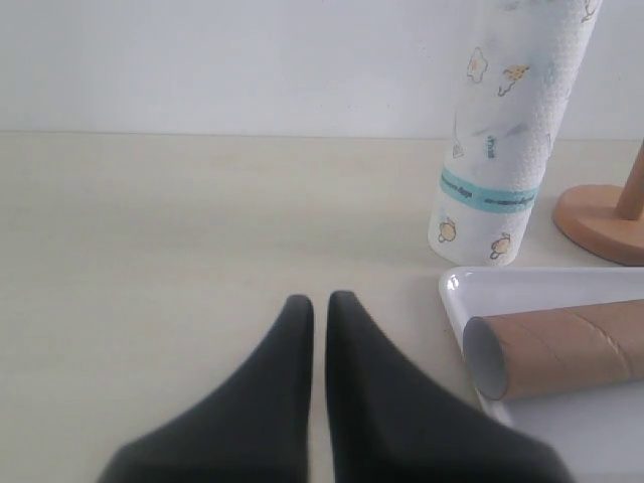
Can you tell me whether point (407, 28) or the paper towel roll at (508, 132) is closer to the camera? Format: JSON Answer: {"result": "paper towel roll at (508, 132)"}
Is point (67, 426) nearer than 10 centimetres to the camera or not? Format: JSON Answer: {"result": false}
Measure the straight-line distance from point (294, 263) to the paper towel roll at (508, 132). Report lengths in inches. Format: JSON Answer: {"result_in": 7.9}
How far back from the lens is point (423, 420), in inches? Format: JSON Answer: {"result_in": 2.6}
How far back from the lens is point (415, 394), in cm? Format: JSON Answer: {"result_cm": 7.3}
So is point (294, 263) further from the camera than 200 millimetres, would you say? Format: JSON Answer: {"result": true}
